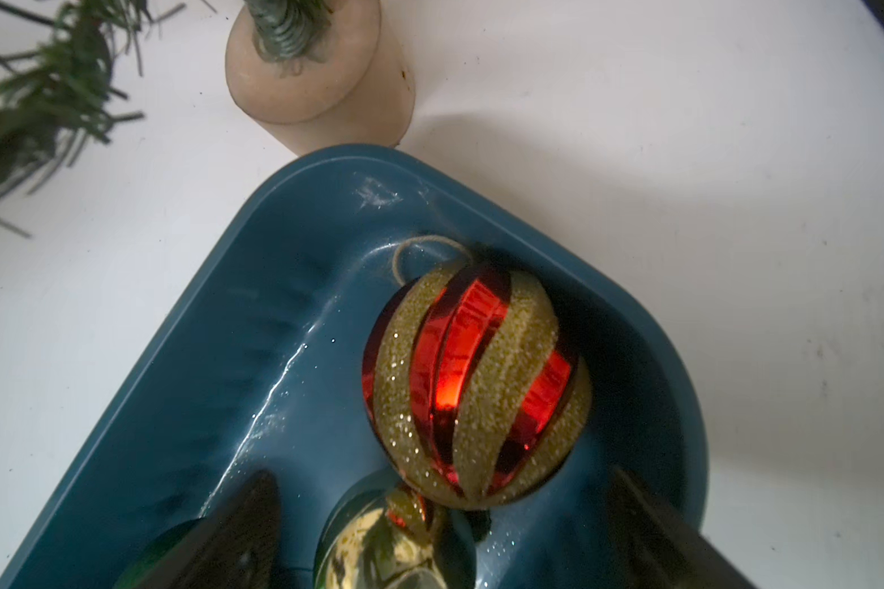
> What would you say the width of the red-and-gold ball is?
A) 1.5 inches B) 0.9 inches C) 2.6 inches
C)
